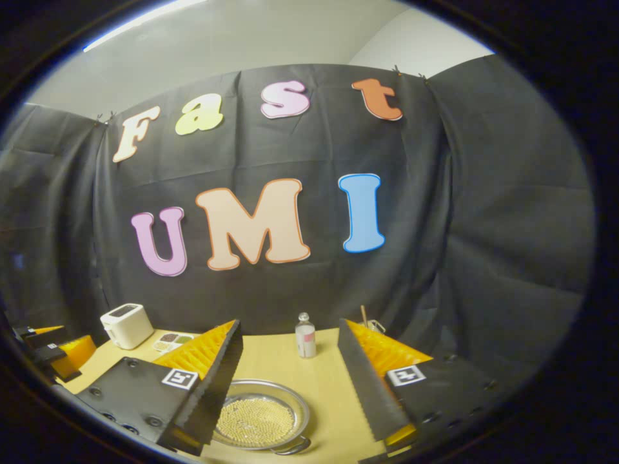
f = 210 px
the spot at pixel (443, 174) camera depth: 32.4 inches.
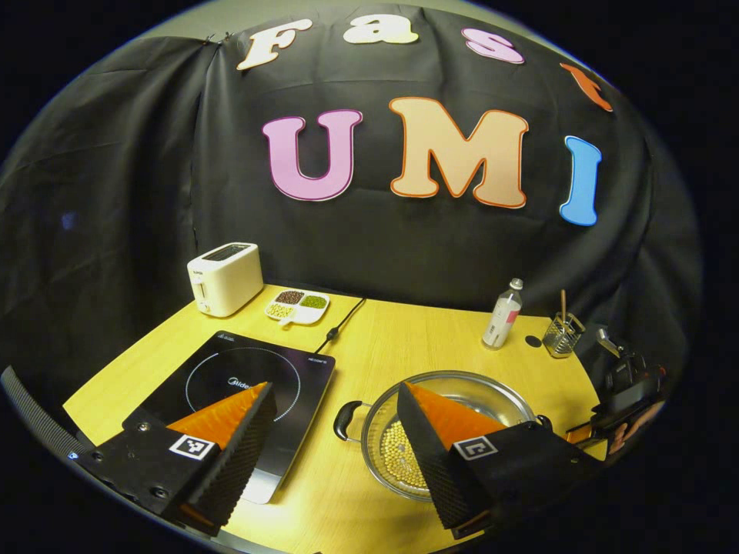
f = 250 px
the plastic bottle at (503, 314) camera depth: 18.9 inches.
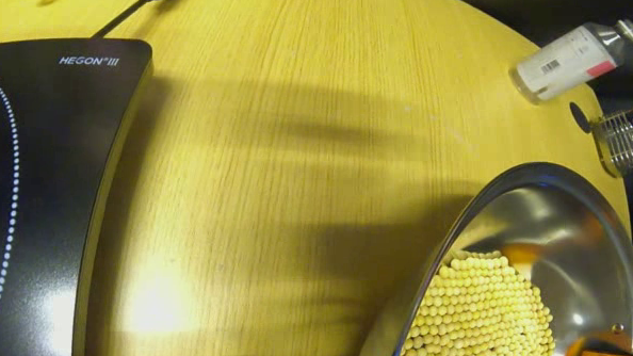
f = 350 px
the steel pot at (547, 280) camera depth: 8.0 inches.
